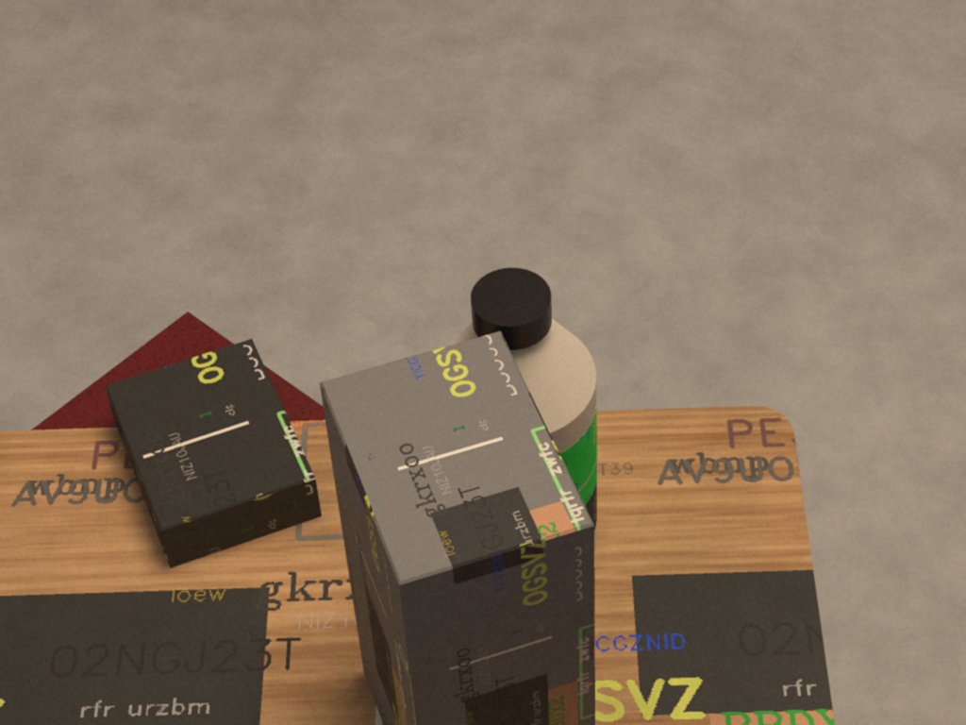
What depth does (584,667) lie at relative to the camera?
72.6 centimetres

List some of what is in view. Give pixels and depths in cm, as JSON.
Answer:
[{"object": "box", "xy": [213, 452], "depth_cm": 89.0}]

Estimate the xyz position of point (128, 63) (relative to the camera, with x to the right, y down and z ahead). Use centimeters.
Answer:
(-37.5, -31.6, 222.1)

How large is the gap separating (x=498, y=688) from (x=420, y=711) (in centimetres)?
2.8

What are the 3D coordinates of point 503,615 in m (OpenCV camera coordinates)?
(0.007, 0.083, 0.687)

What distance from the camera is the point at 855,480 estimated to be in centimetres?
181.0

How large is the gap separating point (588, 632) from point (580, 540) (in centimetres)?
5.3

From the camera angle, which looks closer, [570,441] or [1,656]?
[570,441]

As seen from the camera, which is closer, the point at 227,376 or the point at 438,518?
the point at 438,518

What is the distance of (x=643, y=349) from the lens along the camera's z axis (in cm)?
192.1

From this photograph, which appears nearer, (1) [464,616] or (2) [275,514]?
(1) [464,616]

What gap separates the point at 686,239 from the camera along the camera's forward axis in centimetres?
201.3

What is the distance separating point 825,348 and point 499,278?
1.17m

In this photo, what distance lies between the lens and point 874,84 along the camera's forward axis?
7.052 feet

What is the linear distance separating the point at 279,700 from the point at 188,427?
132mm

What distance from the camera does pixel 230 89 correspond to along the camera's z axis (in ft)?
7.18

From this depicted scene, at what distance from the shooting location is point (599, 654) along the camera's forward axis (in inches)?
33.32

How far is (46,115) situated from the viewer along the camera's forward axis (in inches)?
85.50
